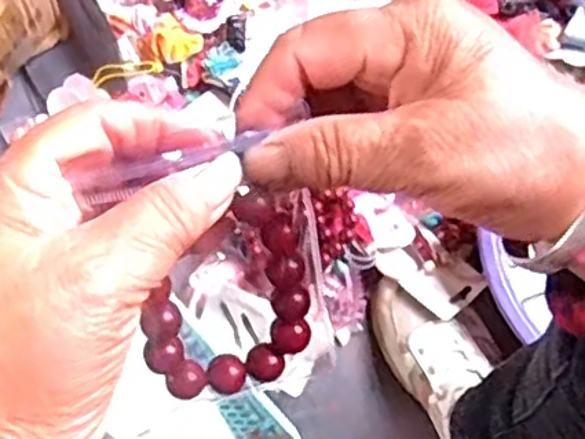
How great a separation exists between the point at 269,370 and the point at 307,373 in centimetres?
44.1

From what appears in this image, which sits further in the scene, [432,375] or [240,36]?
[240,36]

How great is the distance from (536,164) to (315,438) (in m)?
0.561

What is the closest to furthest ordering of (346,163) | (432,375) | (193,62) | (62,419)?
(62,419)
(346,163)
(432,375)
(193,62)

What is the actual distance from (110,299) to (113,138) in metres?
0.054

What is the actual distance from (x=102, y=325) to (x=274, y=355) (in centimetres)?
10.0

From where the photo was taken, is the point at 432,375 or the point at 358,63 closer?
the point at 358,63

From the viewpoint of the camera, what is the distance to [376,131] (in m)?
0.227

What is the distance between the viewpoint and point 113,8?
0.785m

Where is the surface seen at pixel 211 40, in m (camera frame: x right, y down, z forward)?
(-0.087, -0.191, 0.813)

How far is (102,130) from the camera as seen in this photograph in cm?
22.7

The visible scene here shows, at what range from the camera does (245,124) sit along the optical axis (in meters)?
0.245

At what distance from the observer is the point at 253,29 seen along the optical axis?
32.37 inches

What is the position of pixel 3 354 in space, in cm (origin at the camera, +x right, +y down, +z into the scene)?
(-7.3, 3.4, 19.4)

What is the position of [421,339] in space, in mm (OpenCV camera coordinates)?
(114, 106, 707)

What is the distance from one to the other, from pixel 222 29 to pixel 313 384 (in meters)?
0.375

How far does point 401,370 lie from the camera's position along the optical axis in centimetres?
72.5

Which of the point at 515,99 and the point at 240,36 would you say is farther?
the point at 240,36

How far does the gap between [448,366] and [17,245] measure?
0.546 meters

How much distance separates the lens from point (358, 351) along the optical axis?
2.453 ft

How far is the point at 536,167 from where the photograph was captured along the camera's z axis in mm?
221

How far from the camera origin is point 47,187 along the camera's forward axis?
0.218 m

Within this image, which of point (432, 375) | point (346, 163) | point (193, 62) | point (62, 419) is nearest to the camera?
point (62, 419)
